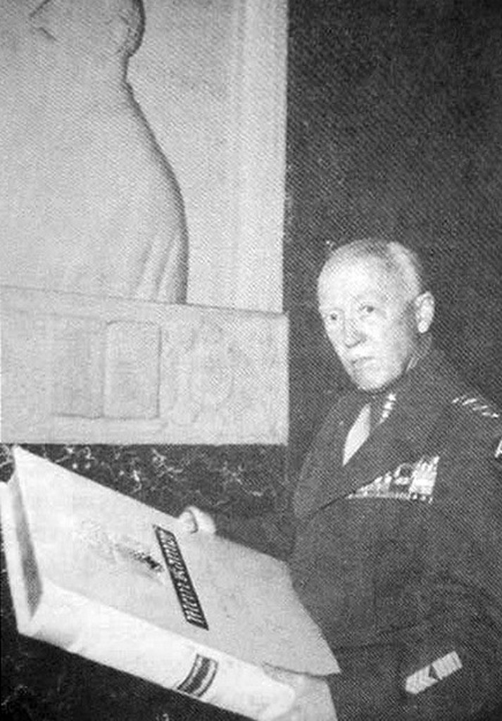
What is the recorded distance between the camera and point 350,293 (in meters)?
1.16

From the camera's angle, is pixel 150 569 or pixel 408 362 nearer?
pixel 150 569

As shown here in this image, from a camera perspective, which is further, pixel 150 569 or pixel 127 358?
pixel 127 358

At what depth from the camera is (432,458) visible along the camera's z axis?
1095mm

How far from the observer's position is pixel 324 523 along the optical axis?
113cm

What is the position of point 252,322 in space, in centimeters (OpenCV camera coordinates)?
(0, -6, 116)

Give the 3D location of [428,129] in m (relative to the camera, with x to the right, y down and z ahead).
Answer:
(0.32, -0.42, 1.28)

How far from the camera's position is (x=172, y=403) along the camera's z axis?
1.09m

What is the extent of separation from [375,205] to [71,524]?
736mm

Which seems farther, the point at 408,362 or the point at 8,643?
the point at 408,362

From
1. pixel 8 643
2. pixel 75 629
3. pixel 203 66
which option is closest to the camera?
pixel 75 629

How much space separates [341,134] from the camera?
1233 millimetres

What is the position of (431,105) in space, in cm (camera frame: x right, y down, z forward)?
(33, -46, 128)

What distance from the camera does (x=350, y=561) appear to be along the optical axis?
43.2 inches

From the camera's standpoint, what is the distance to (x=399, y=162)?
1.26 meters

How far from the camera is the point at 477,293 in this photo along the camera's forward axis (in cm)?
125

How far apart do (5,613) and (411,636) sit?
570mm

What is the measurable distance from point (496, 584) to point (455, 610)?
0.07 meters

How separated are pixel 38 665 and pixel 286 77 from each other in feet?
3.22

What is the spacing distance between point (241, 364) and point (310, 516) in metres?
0.27

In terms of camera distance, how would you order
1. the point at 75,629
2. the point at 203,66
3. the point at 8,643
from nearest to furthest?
the point at 75,629 < the point at 8,643 < the point at 203,66

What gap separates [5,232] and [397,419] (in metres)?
0.66

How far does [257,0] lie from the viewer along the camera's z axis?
118cm
